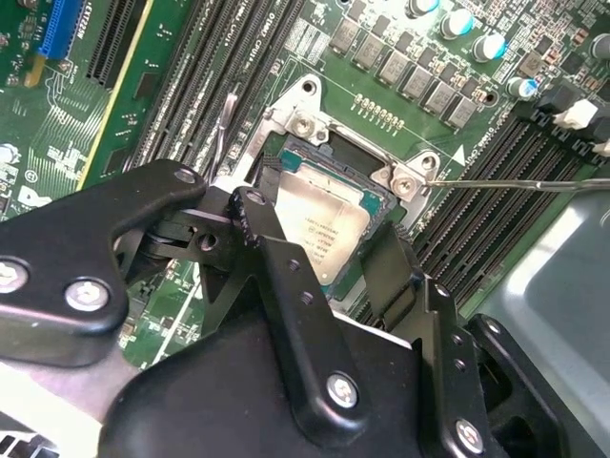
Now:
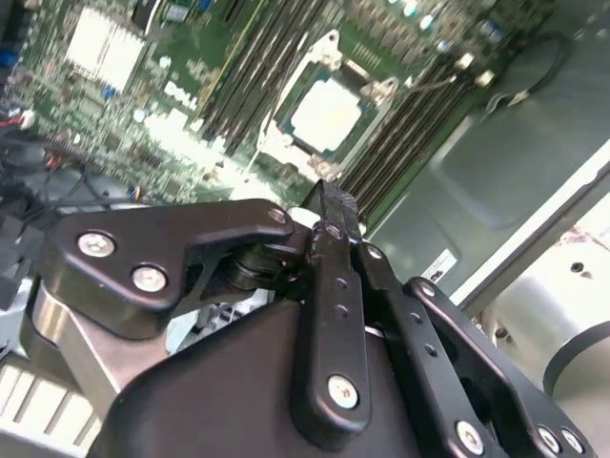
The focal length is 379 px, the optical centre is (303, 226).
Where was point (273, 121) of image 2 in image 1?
hidden
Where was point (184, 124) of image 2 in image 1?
hidden
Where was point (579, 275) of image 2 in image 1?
out of view
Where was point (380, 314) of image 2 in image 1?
on the gripper
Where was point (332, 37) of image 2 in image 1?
[308, 87]
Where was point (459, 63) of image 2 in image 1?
[565, 118]
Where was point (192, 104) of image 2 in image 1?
hidden
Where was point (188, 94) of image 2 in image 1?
hidden
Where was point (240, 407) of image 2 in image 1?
on the gripper
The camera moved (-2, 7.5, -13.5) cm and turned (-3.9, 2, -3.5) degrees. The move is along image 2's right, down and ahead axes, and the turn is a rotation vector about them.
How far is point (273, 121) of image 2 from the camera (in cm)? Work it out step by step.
Match in image 1: hidden, so can't triangulate
Depth by eye ≈ 29.8 cm
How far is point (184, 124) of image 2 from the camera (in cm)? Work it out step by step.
Match in image 1: hidden, so can't triangulate
Depth by eye ≈ 30.2 cm
